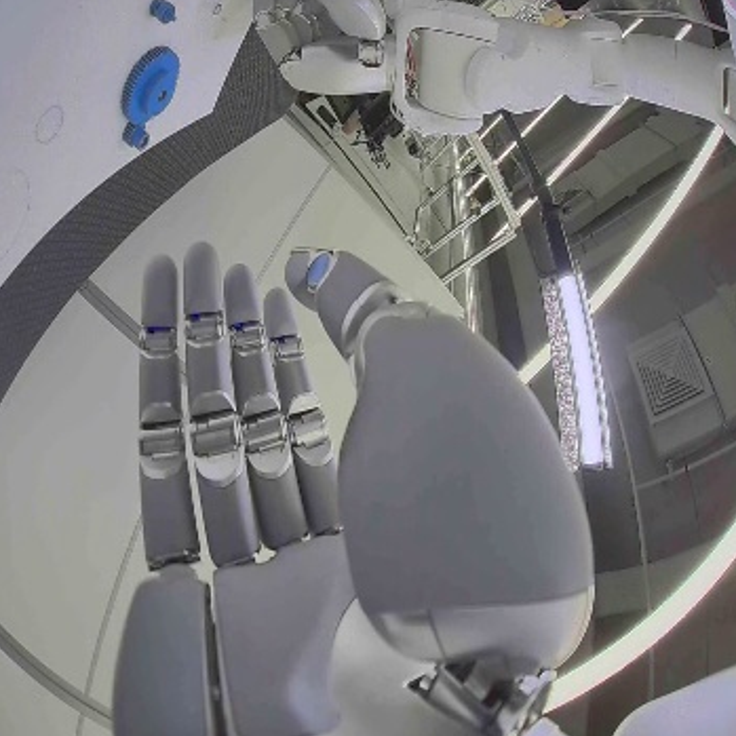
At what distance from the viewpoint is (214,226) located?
0.99 meters

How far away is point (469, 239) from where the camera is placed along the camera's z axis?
2.12 m

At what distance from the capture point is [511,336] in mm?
2039

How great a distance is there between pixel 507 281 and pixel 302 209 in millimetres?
1816

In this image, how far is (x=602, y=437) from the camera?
0.45 m

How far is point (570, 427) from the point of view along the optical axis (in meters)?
0.50

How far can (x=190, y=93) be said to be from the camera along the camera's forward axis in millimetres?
227

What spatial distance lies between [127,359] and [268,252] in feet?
2.24

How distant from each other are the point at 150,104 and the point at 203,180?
1028 mm

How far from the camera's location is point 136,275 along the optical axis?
87.1 cm

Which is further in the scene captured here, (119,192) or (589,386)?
(589,386)

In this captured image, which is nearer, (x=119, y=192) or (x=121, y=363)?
(x=119, y=192)

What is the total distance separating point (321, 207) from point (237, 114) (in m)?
0.80

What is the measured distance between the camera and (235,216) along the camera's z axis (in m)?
1.02

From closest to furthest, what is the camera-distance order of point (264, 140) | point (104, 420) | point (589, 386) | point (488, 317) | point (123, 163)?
point (123, 163) → point (589, 386) → point (104, 420) → point (264, 140) → point (488, 317)

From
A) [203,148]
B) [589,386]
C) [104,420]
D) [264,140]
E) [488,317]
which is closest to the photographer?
[203,148]

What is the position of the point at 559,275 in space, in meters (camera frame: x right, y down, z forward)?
(0.438, -0.168, 0.552)

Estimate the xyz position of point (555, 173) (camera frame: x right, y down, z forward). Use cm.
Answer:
(153.7, -125.6, 182.1)

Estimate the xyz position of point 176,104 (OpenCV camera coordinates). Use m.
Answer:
(-0.209, -0.233, 0.217)

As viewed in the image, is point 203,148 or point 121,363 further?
point 121,363

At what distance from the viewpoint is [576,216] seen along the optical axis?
7.258ft

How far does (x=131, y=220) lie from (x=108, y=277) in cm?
86.9

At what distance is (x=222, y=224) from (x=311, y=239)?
36.9cm
